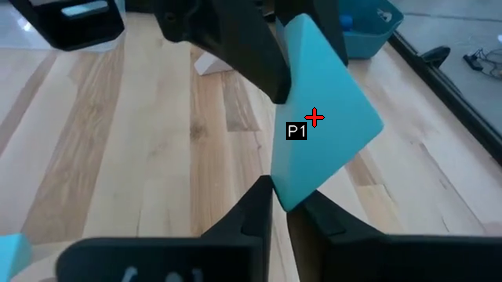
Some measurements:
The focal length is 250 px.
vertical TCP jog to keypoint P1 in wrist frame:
Up: 0.034 m
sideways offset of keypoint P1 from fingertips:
Right: 0.009 m
